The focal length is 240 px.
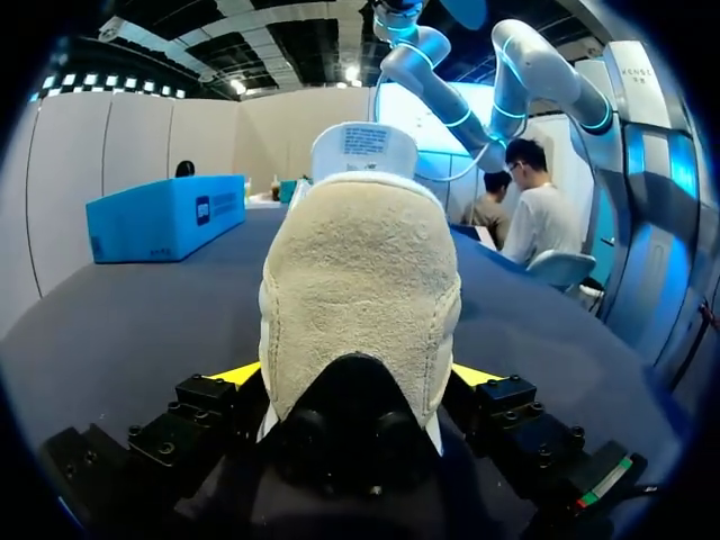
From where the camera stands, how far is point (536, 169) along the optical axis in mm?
740

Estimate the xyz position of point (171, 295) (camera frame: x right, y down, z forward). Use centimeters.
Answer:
(-22.5, 2.4, 22.2)

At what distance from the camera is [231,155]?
216.7 cm

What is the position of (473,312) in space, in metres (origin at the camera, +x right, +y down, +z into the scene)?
(0.126, 0.040, 0.238)

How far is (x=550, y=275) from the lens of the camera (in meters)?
0.69

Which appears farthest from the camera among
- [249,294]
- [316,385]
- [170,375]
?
[249,294]

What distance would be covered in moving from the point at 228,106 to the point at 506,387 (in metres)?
3.01

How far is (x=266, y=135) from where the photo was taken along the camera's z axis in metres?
2.08

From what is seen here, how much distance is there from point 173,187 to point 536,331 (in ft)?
1.73

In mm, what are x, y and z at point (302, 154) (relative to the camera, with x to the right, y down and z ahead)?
(-566, -1220, 2142)

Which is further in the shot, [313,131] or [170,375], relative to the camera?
[313,131]

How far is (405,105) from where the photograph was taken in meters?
1.58

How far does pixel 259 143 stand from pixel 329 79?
3240mm

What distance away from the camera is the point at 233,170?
226.9 centimetres

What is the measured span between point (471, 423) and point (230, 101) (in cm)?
304.0

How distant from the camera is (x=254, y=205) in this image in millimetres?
1610

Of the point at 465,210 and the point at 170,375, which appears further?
the point at 465,210

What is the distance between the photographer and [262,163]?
221.8cm

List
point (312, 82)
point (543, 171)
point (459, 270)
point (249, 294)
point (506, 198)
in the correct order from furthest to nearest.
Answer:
point (312, 82) → point (506, 198) → point (543, 171) → point (459, 270) → point (249, 294)

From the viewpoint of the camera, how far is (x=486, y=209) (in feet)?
5.01

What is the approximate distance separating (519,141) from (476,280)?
3.074ft

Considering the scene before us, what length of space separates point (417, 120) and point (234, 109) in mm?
2005

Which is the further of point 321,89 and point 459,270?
point 321,89
